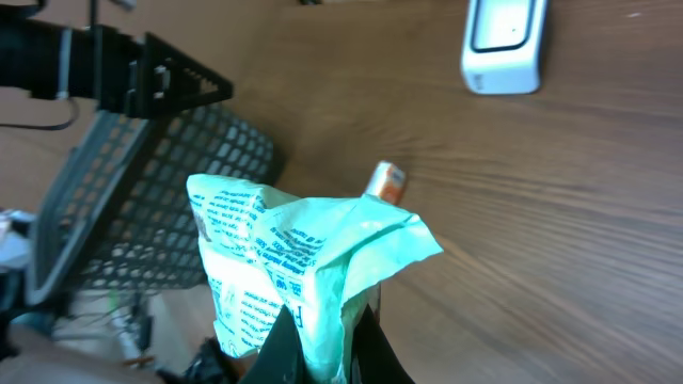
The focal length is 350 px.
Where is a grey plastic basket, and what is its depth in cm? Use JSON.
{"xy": [114, 234], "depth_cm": 52.7}
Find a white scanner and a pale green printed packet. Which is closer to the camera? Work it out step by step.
White scanner: pixel (504, 30), depth ≈ 41.9 cm
Pale green printed packet: pixel (326, 245), depth ≈ 8.4 cm
Depths: 8.4 < 41.9
Answer: pale green printed packet
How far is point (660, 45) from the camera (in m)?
0.378
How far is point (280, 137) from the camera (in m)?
0.751
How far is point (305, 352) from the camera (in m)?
0.069
